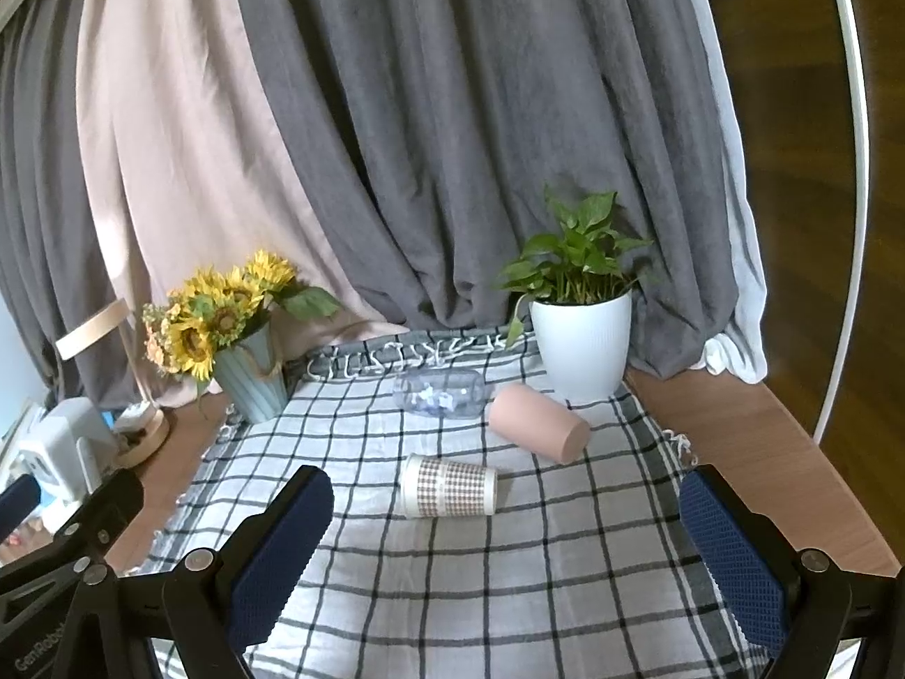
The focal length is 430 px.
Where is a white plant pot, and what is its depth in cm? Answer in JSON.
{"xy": [581, 340], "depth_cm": 53.3}
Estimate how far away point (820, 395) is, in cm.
41.6
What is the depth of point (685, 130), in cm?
45.5
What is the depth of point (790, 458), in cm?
42.0
